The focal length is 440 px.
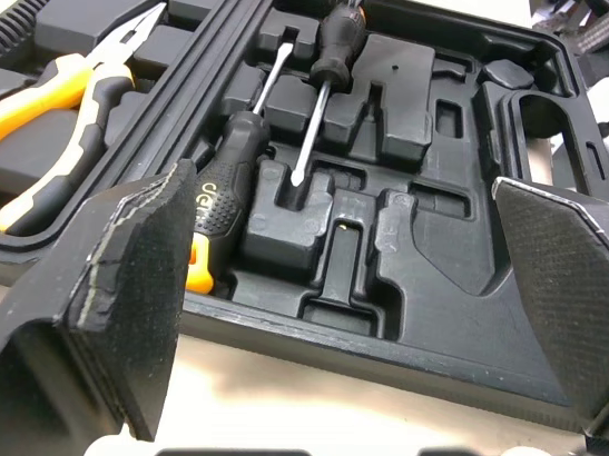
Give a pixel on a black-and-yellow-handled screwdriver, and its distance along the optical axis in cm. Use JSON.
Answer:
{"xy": [220, 186], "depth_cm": 16.0}

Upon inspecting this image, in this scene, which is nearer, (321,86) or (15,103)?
(15,103)

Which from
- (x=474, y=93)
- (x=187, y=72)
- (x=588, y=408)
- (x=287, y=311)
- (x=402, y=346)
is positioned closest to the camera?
(x=588, y=408)

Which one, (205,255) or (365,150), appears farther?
(365,150)

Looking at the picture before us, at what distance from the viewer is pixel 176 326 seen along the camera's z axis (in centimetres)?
8.7

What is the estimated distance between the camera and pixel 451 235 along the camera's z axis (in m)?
0.18

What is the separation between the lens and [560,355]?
3.04 inches

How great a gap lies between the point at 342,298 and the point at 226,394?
52mm

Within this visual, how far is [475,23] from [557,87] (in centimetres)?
6.4

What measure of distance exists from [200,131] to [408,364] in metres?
0.12

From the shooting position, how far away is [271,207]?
0.547ft

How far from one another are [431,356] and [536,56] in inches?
8.82

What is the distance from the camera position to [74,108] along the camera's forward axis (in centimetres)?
19.1

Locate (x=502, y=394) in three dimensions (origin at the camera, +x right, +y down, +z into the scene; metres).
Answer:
(0.058, 0.049, 0.129)

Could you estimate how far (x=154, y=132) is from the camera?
0.17 meters

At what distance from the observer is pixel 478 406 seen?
0.14 meters

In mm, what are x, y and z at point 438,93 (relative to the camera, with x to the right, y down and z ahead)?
(76, -77, 246)

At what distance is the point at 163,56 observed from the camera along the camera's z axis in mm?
206
